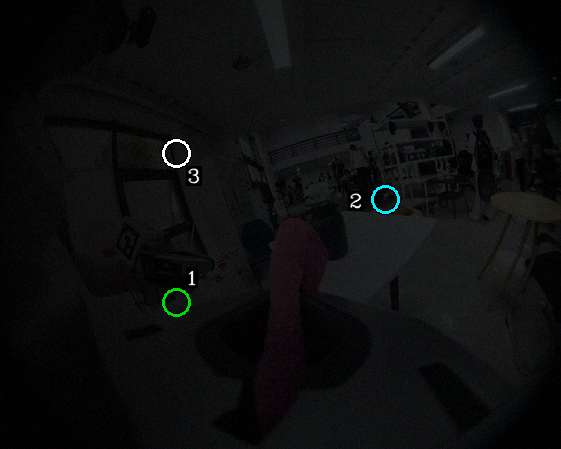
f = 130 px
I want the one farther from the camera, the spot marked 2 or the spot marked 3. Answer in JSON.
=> {"value": "spot marked 2"}
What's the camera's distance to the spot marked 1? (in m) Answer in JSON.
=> {"value_m": 1.03}
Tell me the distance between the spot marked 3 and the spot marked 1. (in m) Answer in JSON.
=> {"value_m": 2.05}
